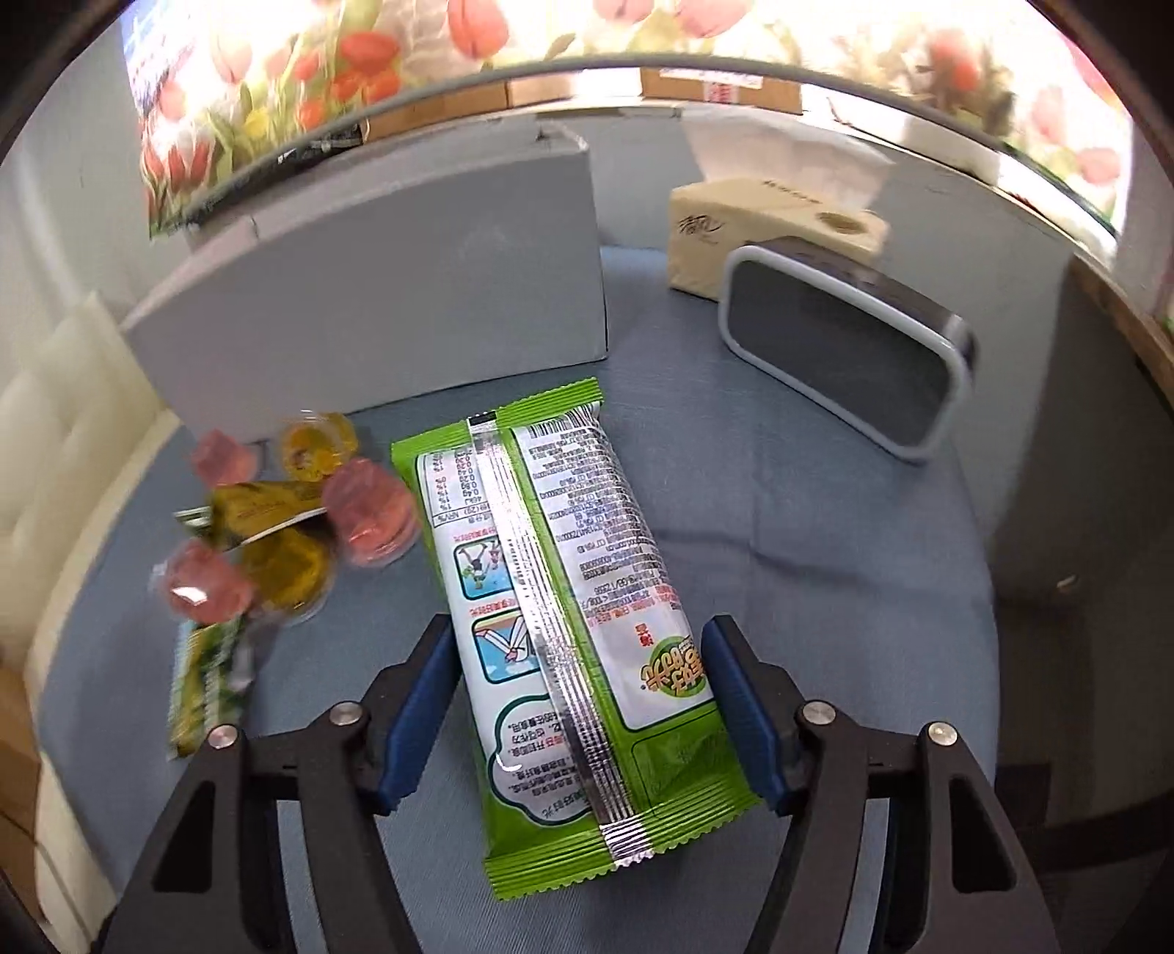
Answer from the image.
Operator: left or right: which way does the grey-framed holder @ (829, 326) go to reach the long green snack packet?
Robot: Left.
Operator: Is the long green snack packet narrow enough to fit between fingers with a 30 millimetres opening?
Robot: No.
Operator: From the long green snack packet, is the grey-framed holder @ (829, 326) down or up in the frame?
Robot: Up.
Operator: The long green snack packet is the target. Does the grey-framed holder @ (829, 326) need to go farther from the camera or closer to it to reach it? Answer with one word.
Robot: Closer.
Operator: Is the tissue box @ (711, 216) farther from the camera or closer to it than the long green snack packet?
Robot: Farther.
